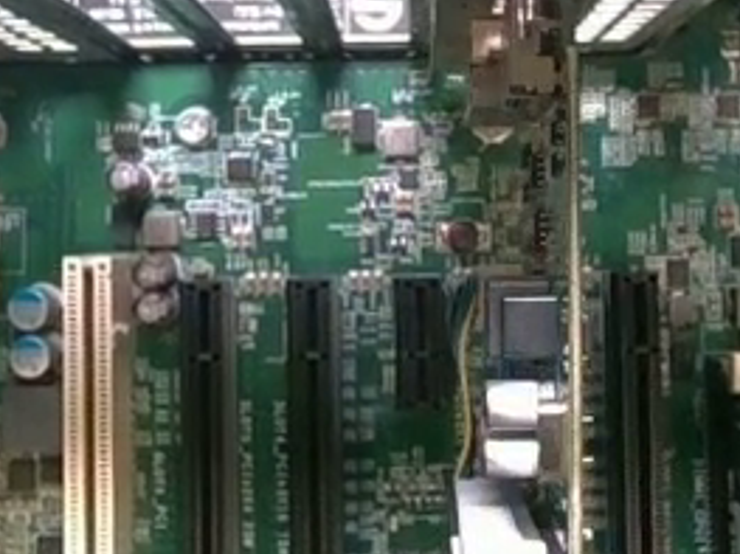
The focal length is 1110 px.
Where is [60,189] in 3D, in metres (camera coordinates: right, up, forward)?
(-0.061, 0.018, 0.221)

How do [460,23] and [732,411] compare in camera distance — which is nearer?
[460,23]

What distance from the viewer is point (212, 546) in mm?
220

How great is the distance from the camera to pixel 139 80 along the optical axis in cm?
22.0

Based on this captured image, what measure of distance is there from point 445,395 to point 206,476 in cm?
4.8

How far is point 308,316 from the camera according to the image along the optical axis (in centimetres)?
20.9

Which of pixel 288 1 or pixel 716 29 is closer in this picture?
pixel 288 1

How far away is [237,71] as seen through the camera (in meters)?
0.219

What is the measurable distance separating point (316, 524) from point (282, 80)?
87 millimetres

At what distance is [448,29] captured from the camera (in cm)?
18.2

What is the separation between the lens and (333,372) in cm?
21.9

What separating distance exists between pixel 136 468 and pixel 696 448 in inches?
4.31

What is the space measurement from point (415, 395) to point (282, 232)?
41 millimetres

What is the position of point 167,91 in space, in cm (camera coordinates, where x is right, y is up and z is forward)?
(-4.0, 3.7, 22.0)

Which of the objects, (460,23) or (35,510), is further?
(35,510)

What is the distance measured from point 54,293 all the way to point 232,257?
0.035 m

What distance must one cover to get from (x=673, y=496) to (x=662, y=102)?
7.7 cm

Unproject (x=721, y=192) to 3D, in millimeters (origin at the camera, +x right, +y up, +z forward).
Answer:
(70, 17, 216)

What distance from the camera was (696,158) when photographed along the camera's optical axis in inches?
8.49

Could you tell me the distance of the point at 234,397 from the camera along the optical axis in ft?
0.720

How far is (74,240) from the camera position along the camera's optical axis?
0.221 m
